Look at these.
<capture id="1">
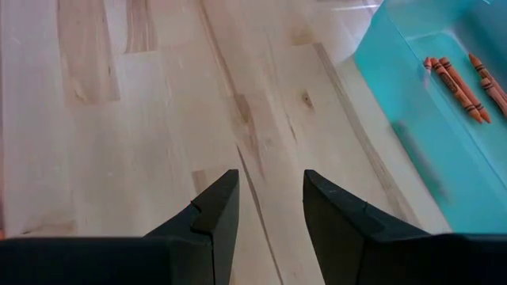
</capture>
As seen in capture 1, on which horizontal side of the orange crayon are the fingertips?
Left.
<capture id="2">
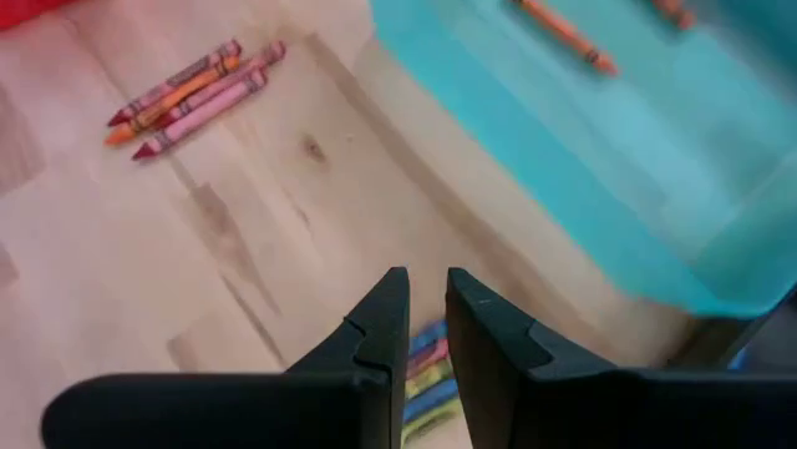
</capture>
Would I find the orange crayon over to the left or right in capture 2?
Left.
